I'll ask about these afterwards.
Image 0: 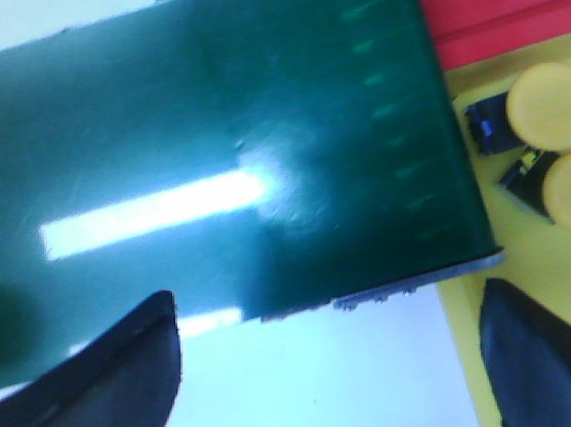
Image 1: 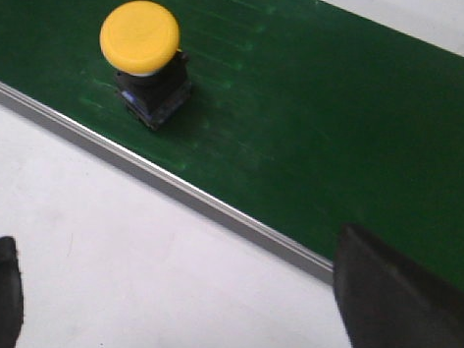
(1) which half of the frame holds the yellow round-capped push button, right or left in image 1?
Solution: Left.
